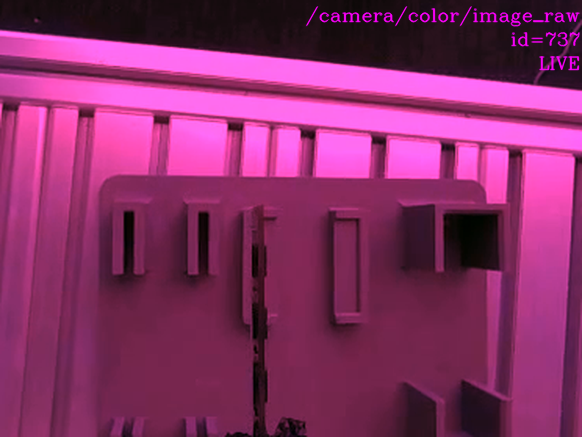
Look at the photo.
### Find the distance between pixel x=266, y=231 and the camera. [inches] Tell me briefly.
The camera is 13 inches from pixel x=266, y=231.

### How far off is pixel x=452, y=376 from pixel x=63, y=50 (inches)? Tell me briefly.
It's about 11 inches.

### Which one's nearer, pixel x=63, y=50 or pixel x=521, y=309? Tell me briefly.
Pixel x=63, y=50 is nearer the lens.

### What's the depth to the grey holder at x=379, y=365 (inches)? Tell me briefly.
I'd estimate 13 inches.

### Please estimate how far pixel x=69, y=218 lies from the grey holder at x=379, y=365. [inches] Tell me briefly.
Approximately 7 inches.

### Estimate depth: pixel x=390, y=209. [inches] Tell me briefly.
13 inches or so.

